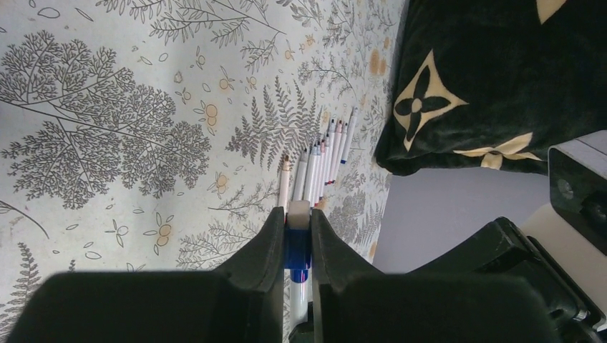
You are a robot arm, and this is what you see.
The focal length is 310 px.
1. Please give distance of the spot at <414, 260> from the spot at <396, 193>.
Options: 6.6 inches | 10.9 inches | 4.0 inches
6.6 inches
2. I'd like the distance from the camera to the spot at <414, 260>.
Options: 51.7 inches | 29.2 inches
29.2 inches
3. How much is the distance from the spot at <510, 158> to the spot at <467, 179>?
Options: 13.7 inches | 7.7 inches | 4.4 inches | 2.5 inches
4.4 inches
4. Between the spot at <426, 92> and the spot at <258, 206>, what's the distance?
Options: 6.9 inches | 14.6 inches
14.6 inches
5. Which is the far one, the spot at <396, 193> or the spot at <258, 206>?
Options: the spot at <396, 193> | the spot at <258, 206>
the spot at <396, 193>
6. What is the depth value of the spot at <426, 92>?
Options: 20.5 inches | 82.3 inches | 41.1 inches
20.5 inches
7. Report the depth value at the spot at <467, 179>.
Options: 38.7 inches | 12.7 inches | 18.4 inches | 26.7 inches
26.7 inches
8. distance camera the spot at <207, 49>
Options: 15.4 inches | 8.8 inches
8.8 inches
